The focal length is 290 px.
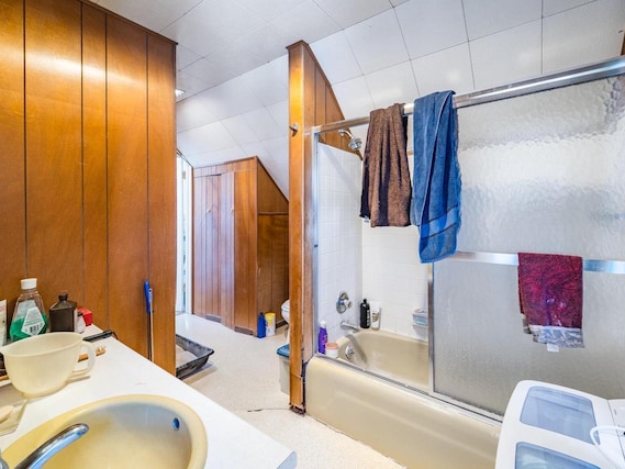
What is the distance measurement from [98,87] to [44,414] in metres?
1.43

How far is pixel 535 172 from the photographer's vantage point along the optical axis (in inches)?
49.0

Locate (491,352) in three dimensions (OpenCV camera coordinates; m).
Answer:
(0.84, 0.55, 1.36)

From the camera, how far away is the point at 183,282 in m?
3.98

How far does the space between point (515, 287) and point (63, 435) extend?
5.18 feet

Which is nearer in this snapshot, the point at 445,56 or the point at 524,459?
the point at 524,459

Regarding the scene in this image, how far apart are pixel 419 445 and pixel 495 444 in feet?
1.19

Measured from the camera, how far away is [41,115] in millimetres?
1298

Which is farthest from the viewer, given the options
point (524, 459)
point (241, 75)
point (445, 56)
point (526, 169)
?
point (241, 75)

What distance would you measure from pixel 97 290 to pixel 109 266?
0.13 metres

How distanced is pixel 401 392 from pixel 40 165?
199 centimetres

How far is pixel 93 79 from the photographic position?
145 centimetres

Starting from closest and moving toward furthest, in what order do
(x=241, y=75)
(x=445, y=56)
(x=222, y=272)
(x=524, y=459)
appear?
(x=524, y=459) → (x=445, y=56) → (x=241, y=75) → (x=222, y=272)

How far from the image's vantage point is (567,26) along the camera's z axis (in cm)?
133

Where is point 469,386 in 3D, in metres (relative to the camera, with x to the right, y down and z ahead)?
(0.77, 0.75, 1.42)

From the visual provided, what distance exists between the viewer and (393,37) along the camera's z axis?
5.33 feet

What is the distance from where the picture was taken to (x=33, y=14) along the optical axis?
1.27 m

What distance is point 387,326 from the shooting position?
94.9 inches

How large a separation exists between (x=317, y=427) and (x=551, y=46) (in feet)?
7.93

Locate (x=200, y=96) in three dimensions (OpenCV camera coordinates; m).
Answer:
(-0.96, -1.19, 2.54)

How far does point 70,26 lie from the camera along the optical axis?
1.38m

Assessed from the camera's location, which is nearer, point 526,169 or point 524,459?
point 524,459

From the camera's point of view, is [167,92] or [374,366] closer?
[167,92]
